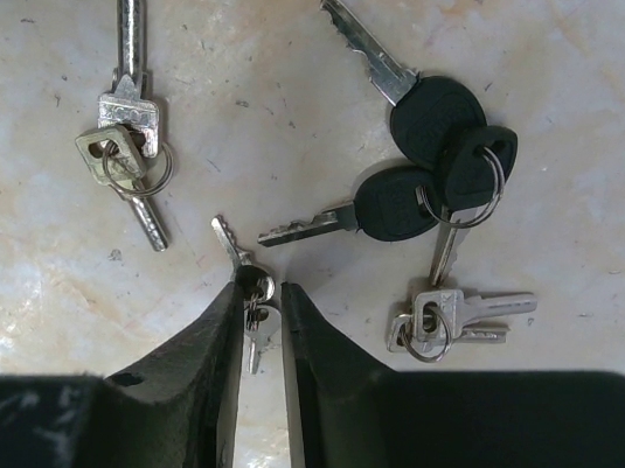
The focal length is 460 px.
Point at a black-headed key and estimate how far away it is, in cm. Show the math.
Location: (386, 209)
Edges: (259, 238), (434, 194)
Size in the image = √((434 - 259)² + (238 - 194)²) = 180 px
Physical size ≈ 5.3 cm
Depth = focal length × physical size / size in the image = 460 × 5.3 / 180 = 13.5 cm
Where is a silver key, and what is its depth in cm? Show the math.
Location: (394, 79)
Edges: (321, 6), (408, 93)
Size in the image = √((408 - 321)² + (93 - 6)²) = 123 px
Physical size ≈ 3.1 cm
Depth = focal length × physical size / size in the image = 460 × 3.1 / 123 = 11.6 cm
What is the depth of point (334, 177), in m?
0.132
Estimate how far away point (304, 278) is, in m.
0.148
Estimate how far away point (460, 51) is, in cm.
11.5
